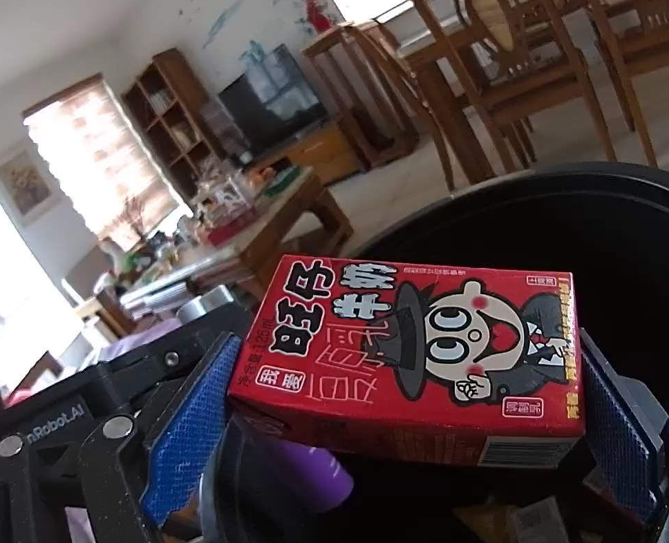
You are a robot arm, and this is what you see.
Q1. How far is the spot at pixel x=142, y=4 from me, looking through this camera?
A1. Somewhere near 12.2ft.

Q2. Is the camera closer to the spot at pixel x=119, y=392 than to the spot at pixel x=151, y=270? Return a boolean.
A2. true

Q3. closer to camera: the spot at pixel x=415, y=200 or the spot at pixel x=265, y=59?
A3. The spot at pixel x=415, y=200 is the nearer one.

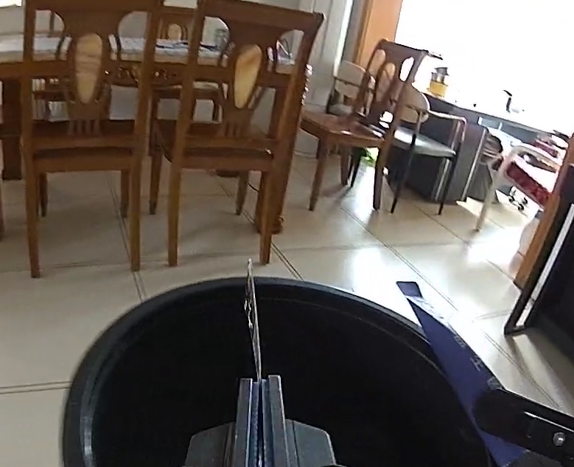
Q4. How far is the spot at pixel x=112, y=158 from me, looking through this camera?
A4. Somewhere near 5.1ft.

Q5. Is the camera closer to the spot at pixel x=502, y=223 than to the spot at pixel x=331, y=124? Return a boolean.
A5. false

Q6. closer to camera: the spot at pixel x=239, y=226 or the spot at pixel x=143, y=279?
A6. The spot at pixel x=143, y=279 is the nearer one.

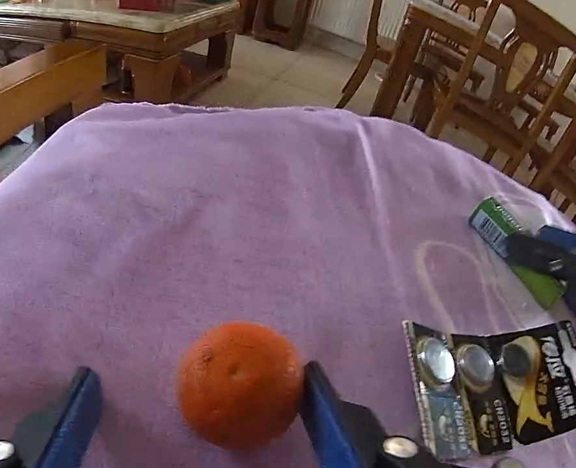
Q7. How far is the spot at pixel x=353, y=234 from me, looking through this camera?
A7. Somewhere near 0.7ft.

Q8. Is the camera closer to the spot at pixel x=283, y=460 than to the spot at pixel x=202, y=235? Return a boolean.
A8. true

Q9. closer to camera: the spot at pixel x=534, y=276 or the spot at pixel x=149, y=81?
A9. The spot at pixel x=534, y=276 is the nearer one.

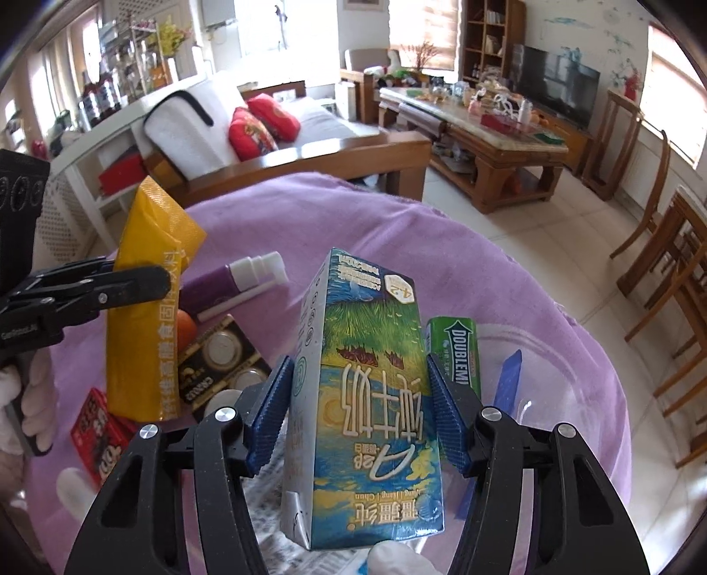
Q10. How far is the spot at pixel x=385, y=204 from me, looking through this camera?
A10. Somewhere near 0.9ft.

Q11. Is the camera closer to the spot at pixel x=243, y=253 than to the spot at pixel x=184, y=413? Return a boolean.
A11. false

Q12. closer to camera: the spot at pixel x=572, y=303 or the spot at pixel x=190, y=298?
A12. The spot at pixel x=190, y=298 is the nearer one.

